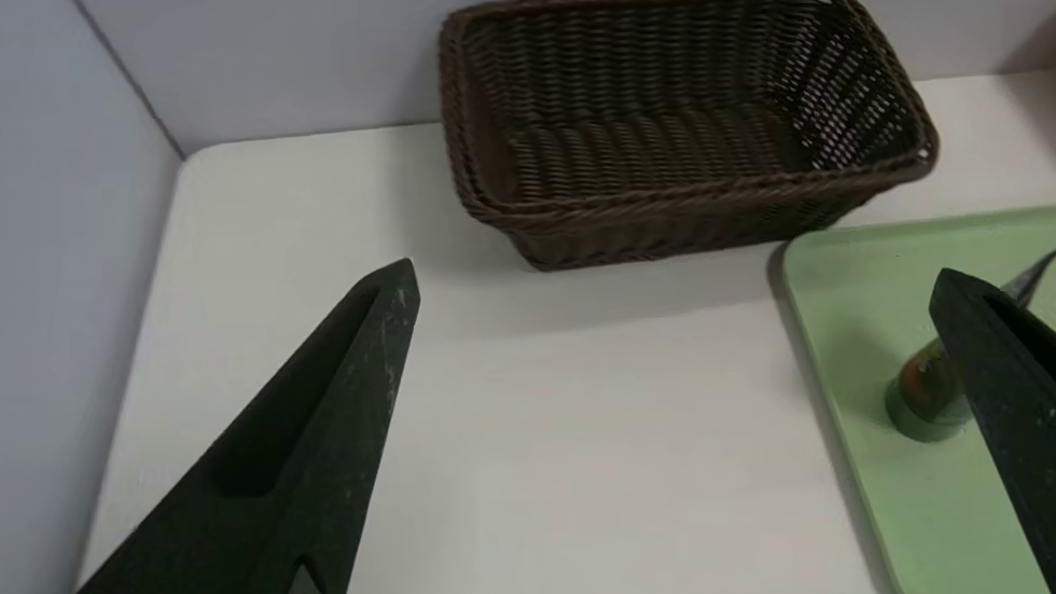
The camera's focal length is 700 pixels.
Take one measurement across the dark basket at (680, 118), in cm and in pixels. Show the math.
Physical size ~ 29.8 cm
Opposite edges: (447, 143), (915, 92)
Size in the image = sqrt((915 - 447)**2 + (143 - 92)**2) = 471 px
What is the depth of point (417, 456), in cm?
40.7
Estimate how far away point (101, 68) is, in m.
0.447
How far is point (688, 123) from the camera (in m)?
0.556
